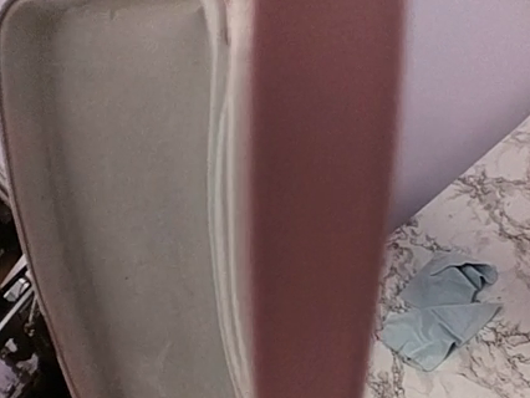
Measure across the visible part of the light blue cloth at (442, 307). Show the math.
Real span: about 16.0 cm
Opposite edges: (397, 353), (485, 265)
Apparent span = sqrt((485 - 397)^2 + (353 - 265)^2) = 124 px
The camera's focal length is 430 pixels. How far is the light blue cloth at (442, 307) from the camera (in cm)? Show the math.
Distance = focal length * real span / apparent span = 430 * 16.0 / 124 = 55.5 cm
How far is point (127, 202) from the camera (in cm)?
11.8
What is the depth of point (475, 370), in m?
0.415
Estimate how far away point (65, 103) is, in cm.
10.3
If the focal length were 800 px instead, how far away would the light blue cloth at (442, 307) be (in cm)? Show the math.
Distance = focal length * real span / apparent span = 800 * 16.0 / 124 = 103.2 cm
